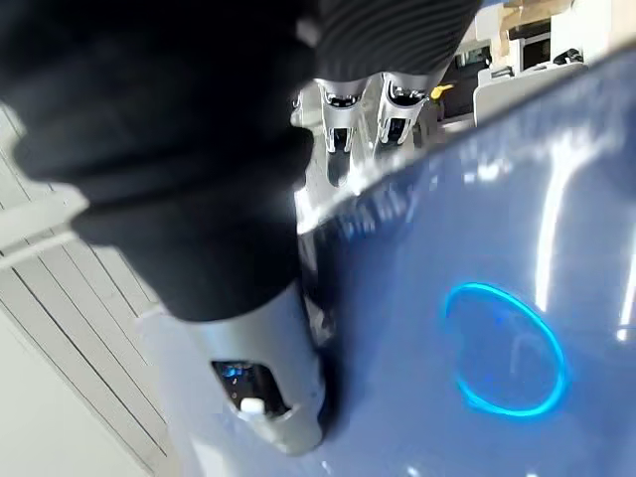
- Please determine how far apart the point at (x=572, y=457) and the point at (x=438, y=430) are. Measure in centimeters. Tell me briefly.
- The distance is about 4.0 cm.
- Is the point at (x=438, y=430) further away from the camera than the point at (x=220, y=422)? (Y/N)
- N
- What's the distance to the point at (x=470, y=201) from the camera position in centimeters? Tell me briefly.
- Roughly 10.7 cm.
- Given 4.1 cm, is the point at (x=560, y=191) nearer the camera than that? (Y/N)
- N
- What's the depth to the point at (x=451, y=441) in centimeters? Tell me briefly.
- About 10.9 cm.
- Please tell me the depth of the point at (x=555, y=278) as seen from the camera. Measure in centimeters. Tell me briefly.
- Maybe 9.2 cm.
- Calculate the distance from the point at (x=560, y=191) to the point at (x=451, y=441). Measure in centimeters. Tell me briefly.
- Looks like 9.5 cm.
